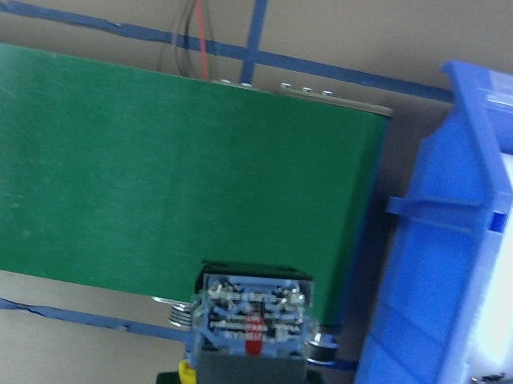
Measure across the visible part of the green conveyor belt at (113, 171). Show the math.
Real span ≈ 14.6 cm
Edge pixels: (93, 284), (132, 69)
Apparent span = √((132 - 93)² + (284 - 69)²) = 219 px
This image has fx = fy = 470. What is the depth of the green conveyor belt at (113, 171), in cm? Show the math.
Distance from the camera = focal length · real span / apparent span = 470 · 14.6 / 219 = 31.3 cm
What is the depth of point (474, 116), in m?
0.295
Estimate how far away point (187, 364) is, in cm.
15.3
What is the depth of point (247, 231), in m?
0.322
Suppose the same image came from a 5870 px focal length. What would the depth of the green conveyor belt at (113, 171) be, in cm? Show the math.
Distance from the camera = focal length · real span / apparent span = 5870 · 14.6 / 219 = 391.3 cm
